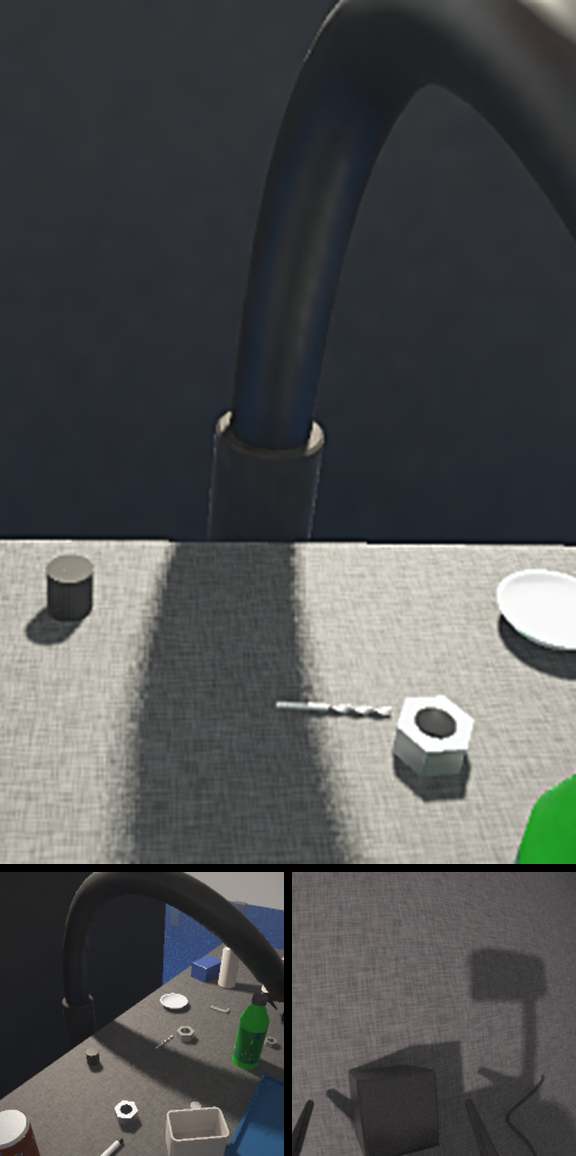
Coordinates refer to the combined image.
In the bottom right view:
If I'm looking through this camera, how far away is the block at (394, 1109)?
Approximately 9.3 cm.
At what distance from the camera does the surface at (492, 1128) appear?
Its depth is about 17.4 cm.
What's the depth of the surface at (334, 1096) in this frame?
Estimated at 11.9 cm.
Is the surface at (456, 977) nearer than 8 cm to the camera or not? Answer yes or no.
no
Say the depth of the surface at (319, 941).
Around 12.8 cm.
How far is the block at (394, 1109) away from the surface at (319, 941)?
Just about 12.0 cm.
